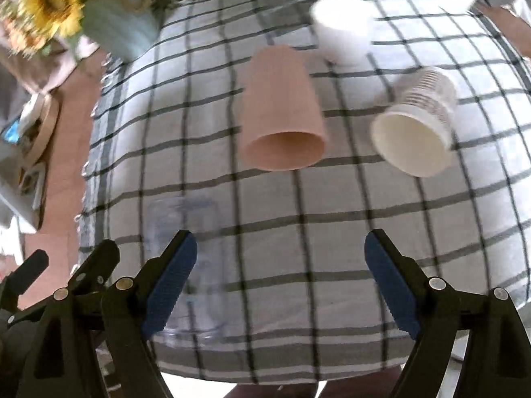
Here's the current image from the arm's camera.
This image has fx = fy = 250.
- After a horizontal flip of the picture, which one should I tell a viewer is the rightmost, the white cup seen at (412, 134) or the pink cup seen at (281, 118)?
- The pink cup
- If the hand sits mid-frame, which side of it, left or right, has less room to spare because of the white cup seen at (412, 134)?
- Right
